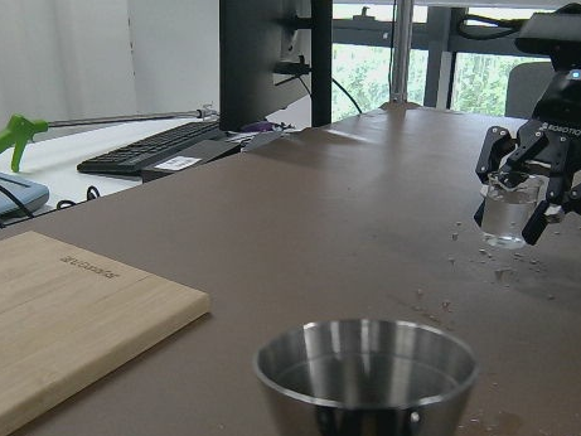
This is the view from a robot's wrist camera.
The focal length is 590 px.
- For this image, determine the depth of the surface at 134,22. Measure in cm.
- 237cm
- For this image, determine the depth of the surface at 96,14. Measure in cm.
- 241cm
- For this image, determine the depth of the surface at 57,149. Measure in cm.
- 139cm
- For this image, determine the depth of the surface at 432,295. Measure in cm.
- 52cm
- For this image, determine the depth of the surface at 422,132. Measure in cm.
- 114cm
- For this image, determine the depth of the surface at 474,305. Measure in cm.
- 50cm
